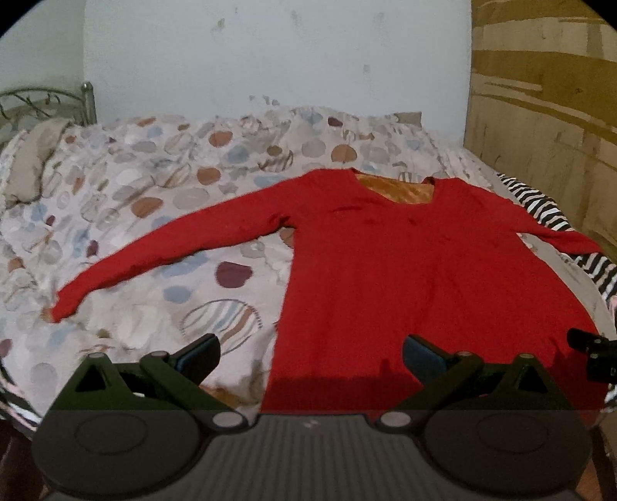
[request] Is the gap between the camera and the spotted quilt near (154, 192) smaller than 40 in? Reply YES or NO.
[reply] YES
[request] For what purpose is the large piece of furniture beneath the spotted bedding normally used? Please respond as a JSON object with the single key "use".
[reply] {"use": "sleeping or resting"}
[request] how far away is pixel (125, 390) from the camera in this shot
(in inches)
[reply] ~2.5 in
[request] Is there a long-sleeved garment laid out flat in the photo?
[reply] Yes, there is.
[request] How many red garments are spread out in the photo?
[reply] One red garment.
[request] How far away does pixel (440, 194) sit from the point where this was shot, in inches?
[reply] ~19.7 in
